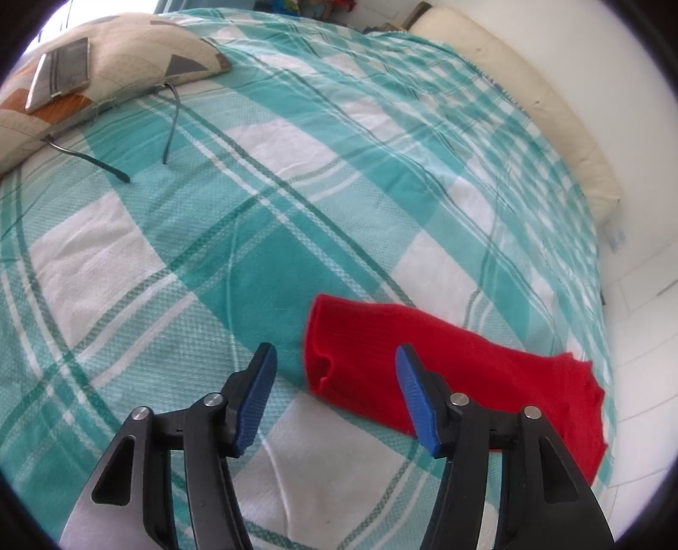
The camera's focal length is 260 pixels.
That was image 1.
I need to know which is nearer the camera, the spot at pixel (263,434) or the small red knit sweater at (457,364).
spot at pixel (263,434)

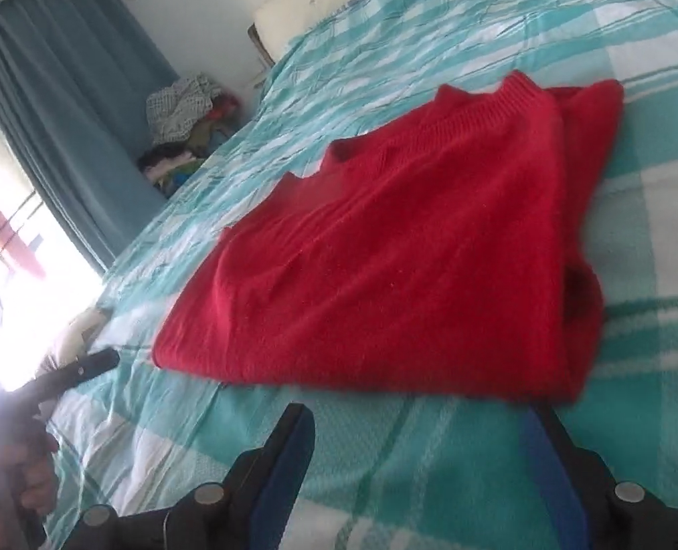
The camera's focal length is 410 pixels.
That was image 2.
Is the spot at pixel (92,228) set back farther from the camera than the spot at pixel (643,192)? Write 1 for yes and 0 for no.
1

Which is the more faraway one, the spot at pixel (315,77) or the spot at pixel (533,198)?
spot at pixel (315,77)

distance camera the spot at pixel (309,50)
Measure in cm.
152.1

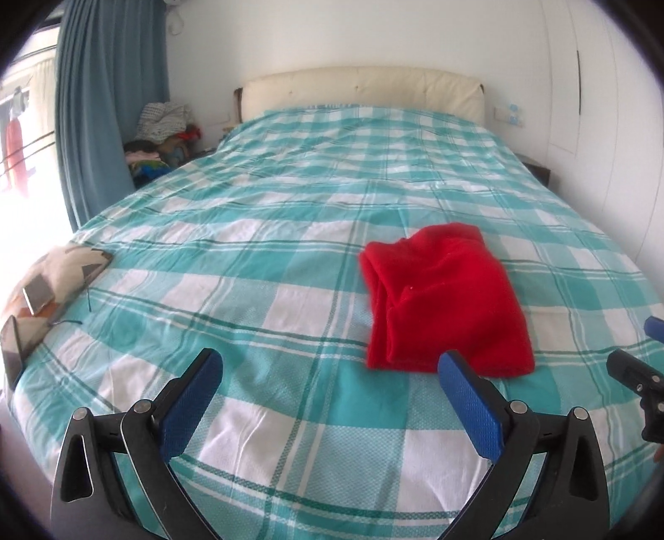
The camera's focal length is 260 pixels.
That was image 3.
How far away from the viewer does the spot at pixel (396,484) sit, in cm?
14.8

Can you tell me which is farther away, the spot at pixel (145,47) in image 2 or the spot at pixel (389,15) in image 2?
spot at pixel (145,47) in image 2

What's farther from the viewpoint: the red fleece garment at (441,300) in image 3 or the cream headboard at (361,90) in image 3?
cream headboard

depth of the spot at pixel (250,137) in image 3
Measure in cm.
135.4

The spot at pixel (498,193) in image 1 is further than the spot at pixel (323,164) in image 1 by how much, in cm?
18.4

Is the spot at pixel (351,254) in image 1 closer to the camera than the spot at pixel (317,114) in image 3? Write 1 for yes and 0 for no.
1

